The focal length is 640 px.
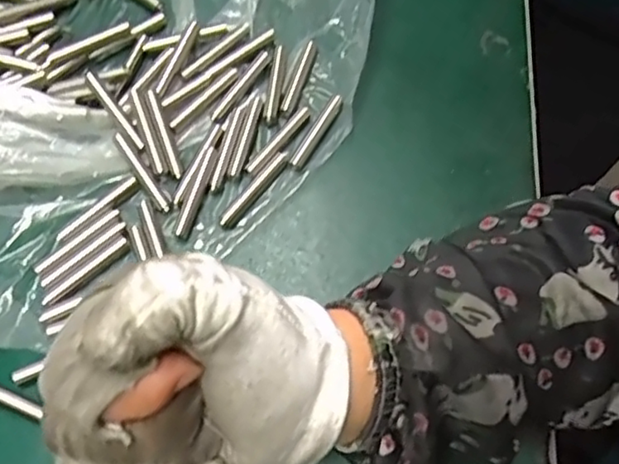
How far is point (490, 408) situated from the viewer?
0.210 m

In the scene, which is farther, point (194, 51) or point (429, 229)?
point (194, 51)

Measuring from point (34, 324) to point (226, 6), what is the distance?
20.9cm

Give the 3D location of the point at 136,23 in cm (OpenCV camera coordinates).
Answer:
(-10.3, -12.4, 38.3)

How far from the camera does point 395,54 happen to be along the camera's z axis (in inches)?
14.79

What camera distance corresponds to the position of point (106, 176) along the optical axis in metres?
0.330

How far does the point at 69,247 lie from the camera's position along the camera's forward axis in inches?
12.62

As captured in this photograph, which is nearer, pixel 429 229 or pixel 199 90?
pixel 429 229

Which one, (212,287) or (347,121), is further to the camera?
(347,121)

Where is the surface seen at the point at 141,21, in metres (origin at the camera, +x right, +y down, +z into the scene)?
(-0.100, -0.125, 0.382)

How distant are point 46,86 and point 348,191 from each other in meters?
0.178

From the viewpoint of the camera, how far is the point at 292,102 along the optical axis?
347 mm

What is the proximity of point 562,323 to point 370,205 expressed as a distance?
123 millimetres

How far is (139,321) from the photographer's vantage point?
164mm

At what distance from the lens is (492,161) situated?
33.8 cm

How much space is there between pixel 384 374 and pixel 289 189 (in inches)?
5.56

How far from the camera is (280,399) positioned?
192 millimetres

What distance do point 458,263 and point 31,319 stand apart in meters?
0.201

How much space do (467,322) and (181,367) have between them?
0.099 m

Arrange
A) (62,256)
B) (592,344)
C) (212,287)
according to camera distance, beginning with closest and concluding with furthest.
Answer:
1. (212,287)
2. (592,344)
3. (62,256)

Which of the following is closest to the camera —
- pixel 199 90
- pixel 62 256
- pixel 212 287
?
pixel 212 287

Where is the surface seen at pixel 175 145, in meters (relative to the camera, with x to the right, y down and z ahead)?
(-0.071, -0.045, 0.338)

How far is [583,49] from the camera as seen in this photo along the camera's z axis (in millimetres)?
606
